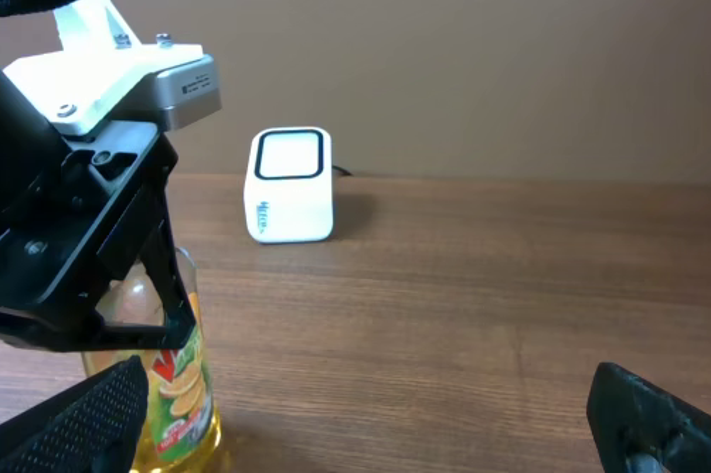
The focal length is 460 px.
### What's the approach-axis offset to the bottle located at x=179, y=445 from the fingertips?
about 9.2 cm

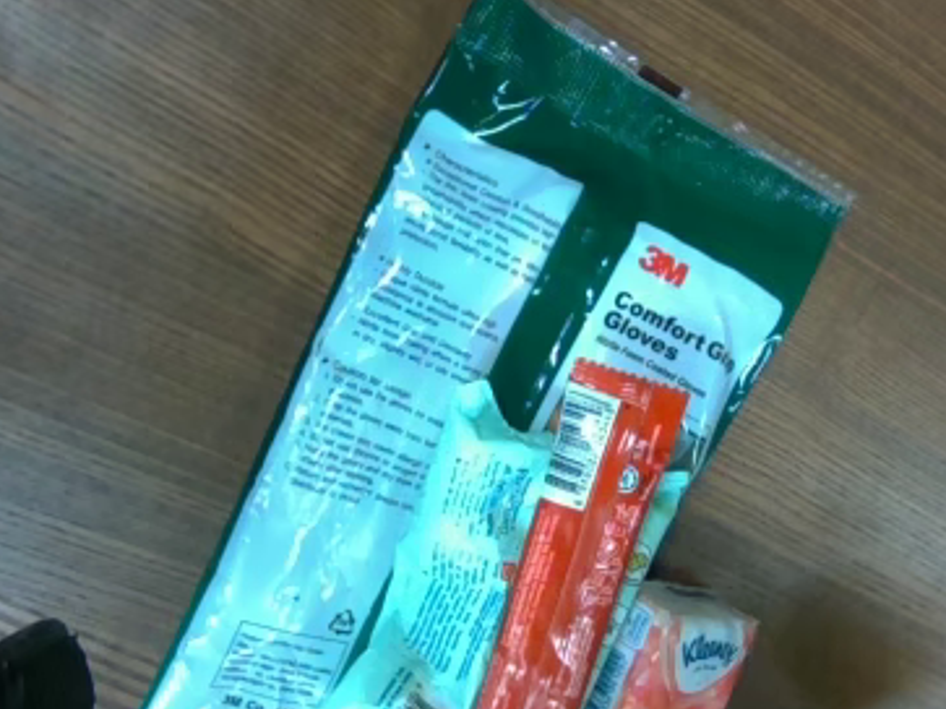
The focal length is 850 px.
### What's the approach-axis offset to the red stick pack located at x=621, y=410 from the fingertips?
about 13.1 cm

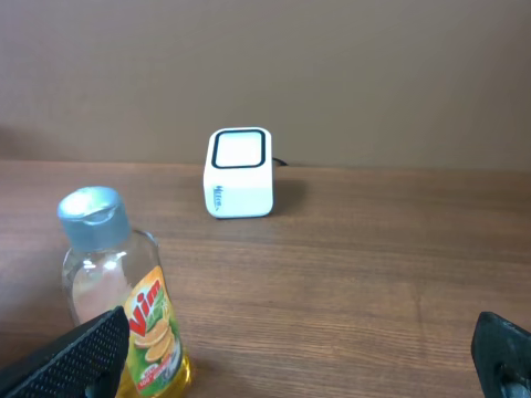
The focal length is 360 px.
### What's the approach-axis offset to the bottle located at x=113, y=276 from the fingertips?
about 8.9 cm

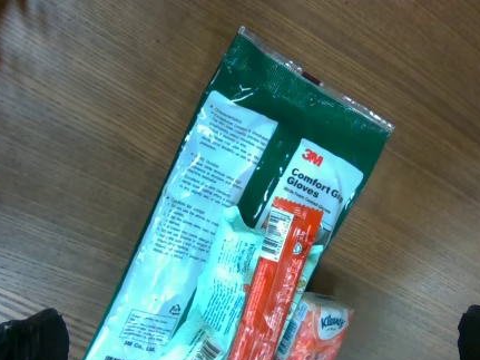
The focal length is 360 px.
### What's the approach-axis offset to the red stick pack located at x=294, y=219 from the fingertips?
about 13.1 cm

